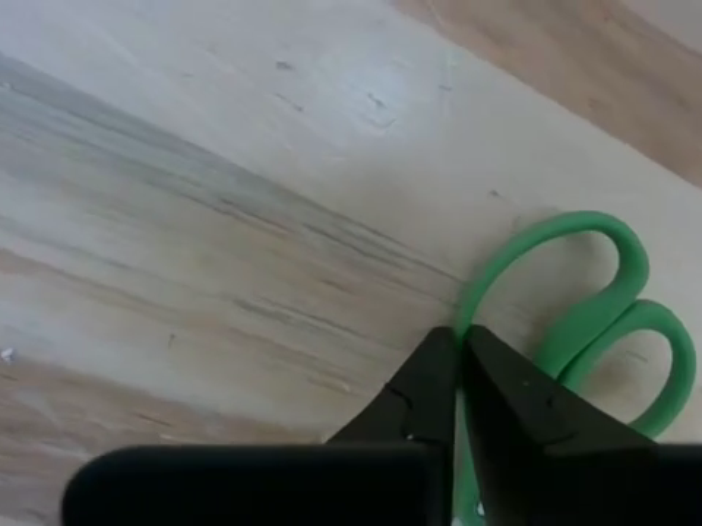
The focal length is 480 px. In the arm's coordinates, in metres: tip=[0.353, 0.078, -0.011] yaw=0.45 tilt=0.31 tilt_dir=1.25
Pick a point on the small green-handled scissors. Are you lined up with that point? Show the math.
Small green-handled scissors: at (590, 329)
Spot straight below the gripper: (460, 348)
Offset right in the picture ≈ 0.028 m
Offset up in the picture ≈ 0.005 m
Picture right, in the arm's axes = (cos(yaw), sin(yaw)) = (cos(0.45), sin(0.45)) = (0.900, 0.435)
Picture up, in the arm's axes = (-sin(yaw), cos(yaw)) = (-0.435, 0.900)
Move = offset right · picture right + offset up · picture up = 0.028 · (0.900, 0.435) + 0.005 · (-0.435, 0.900) = (0.023, 0.017) m
Goal = tip + move = (0.353, 0.078) + (0.023, 0.017) = (0.376, 0.095) m
Distance to move = √(0.023² + 0.017²) = 0.029 m
Lined up (within 0.02 m)? 0.029 ≥ 0.02, so no
